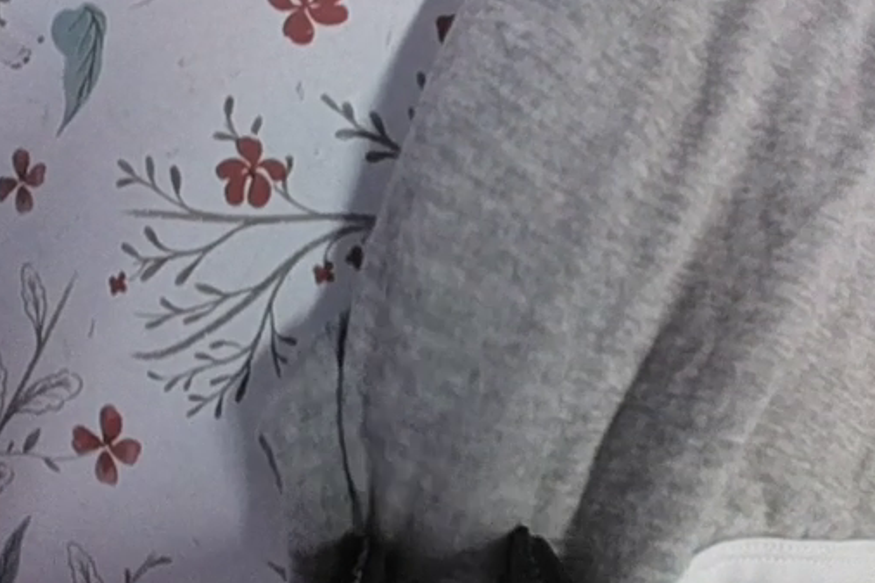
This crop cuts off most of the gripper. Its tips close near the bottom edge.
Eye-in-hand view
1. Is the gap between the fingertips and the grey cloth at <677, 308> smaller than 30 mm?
no
